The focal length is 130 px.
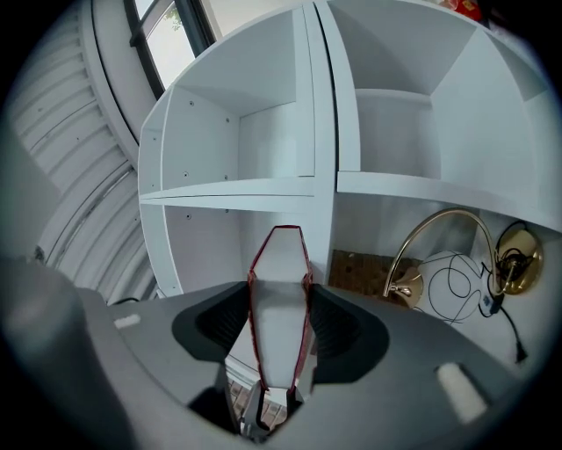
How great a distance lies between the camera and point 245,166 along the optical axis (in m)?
0.404

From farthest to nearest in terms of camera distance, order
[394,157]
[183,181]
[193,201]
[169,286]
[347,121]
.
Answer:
[169,286] → [394,157] → [183,181] → [193,201] → [347,121]

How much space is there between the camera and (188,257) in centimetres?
28.8

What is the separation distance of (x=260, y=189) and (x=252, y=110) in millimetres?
398

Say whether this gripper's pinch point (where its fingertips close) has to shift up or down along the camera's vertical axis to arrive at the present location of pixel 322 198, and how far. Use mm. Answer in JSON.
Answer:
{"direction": "up", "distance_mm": 70}

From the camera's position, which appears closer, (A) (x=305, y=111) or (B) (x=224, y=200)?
(A) (x=305, y=111)

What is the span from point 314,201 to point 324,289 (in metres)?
0.064

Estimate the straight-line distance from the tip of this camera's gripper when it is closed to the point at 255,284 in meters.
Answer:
0.022

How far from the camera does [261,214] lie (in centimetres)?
41.5

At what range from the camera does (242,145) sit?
1.291ft

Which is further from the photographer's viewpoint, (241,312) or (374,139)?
(374,139)

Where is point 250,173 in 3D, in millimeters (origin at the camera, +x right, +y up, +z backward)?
(-100, 151, -401)

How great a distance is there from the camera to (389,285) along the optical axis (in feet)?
0.548

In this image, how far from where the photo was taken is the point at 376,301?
0.185ft

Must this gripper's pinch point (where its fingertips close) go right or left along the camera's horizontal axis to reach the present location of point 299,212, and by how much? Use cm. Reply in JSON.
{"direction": "right", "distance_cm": 2.1}

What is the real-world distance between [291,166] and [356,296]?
342mm

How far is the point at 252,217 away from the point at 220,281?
23.7cm

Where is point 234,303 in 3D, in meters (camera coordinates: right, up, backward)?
(-0.030, -0.052, -0.074)

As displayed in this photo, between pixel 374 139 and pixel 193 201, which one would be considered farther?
pixel 374 139

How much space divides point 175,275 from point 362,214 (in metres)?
0.970

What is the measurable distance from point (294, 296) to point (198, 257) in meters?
0.330

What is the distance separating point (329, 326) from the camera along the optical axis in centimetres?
6.6

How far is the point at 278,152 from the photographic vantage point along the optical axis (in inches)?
13.88

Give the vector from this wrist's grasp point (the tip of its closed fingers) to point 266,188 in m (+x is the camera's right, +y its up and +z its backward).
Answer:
(-0.007, 0.082, -0.011)

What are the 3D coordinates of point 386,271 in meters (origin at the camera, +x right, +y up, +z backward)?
(0.659, -0.316, -0.678)

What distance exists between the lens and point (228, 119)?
0.340 meters

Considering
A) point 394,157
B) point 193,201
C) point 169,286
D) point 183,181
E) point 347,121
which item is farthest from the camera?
point 169,286
